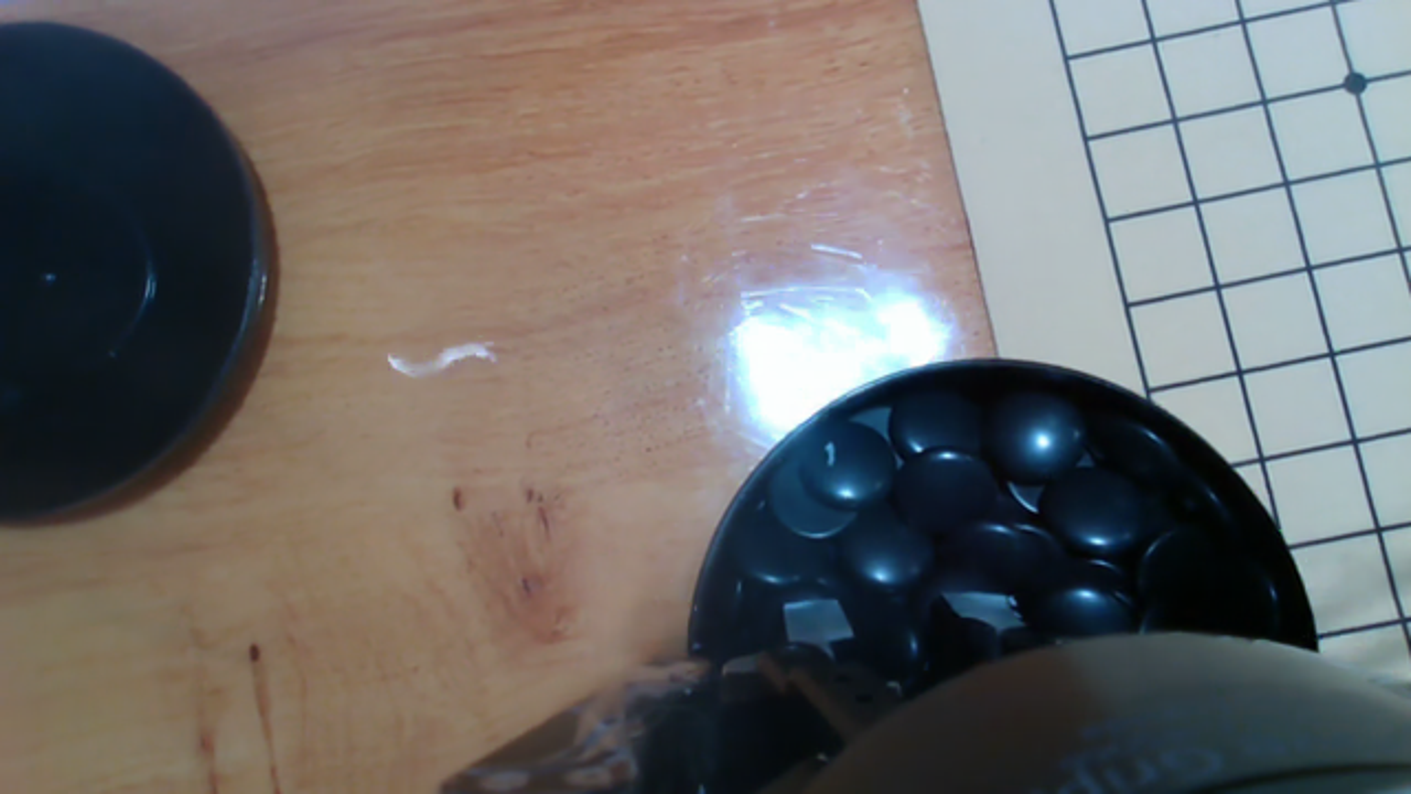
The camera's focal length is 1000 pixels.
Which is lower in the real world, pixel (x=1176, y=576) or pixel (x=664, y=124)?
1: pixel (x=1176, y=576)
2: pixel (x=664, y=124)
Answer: 2: pixel (x=664, y=124)
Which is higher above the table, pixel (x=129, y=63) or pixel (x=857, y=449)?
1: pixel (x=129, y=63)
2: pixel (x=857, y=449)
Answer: 2: pixel (x=857, y=449)
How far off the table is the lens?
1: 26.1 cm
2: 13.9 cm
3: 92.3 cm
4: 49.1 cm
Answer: 1: 26.1 cm
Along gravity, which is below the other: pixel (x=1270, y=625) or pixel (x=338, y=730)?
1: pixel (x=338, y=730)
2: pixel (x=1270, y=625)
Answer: 1: pixel (x=338, y=730)
